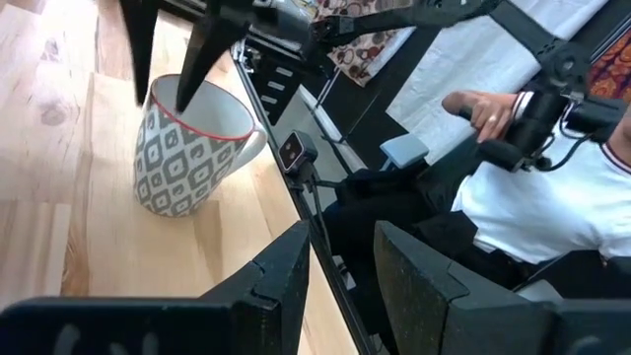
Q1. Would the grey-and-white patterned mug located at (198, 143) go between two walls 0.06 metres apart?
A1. no

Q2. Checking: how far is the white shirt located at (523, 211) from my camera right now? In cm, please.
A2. In this image, the depth of the white shirt located at (523, 211) is roughly 63.9 centimetres.

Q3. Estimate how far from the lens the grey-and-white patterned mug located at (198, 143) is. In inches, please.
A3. From the viewpoint of this photo, the grey-and-white patterned mug located at (198, 143) is 9.2 inches away.

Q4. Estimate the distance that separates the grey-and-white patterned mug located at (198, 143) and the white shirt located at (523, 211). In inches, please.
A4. Measured point to point, the grey-and-white patterned mug located at (198, 143) and the white shirt located at (523, 211) are 25.6 inches apart.

